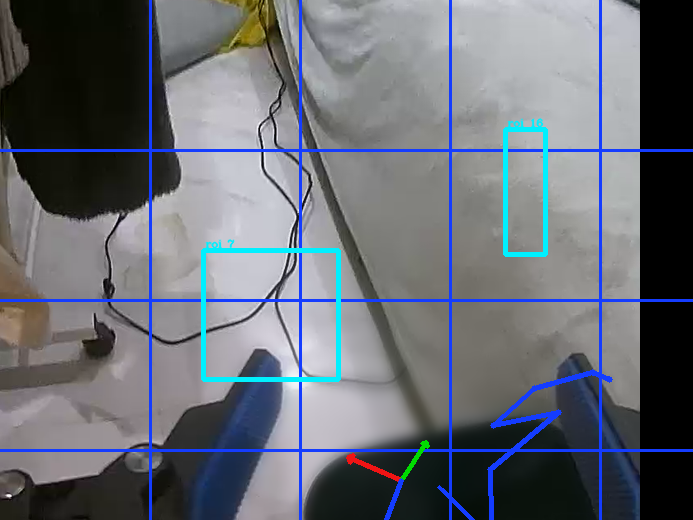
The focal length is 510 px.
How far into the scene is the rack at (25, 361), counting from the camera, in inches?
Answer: 24.7
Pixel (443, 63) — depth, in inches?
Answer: 20.5
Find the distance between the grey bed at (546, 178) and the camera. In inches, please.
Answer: 14.9
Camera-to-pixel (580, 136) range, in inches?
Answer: 15.1
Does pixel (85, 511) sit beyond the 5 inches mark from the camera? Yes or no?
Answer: no
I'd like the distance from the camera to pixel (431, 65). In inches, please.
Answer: 21.2
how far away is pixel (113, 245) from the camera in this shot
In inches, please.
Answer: 31.2
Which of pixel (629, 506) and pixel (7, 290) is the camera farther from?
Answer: pixel (7, 290)
